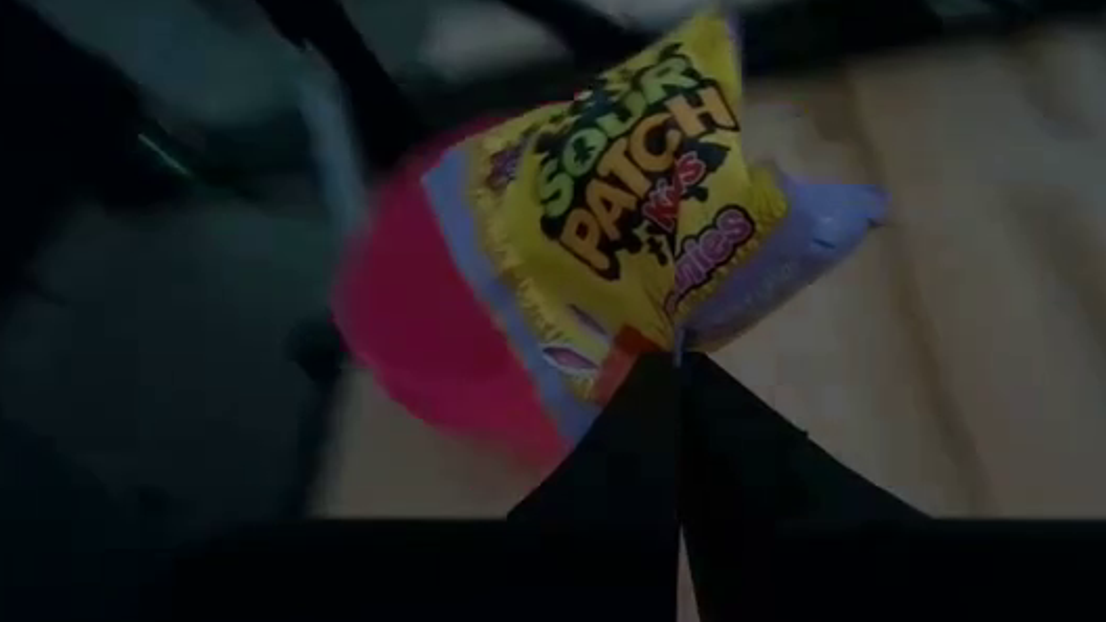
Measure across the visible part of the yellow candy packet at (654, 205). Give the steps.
Real span: about 5.0 cm
Opposite edges: (591, 87), (726, 340)
Span in pixels = sqrt((726 - 591)^2 + (340 - 87)^2) = 287 px
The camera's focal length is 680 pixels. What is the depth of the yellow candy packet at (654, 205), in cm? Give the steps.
Depth = focal length * real span / span in pixels = 680 * 5.0 / 287 = 11.8 cm
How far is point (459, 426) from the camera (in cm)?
28.0
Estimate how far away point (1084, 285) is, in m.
0.332
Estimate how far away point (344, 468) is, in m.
0.390
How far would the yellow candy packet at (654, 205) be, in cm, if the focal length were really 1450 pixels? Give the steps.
Depth = focal length * real span / span in pixels = 1450 * 5.0 / 287 = 25.3 cm
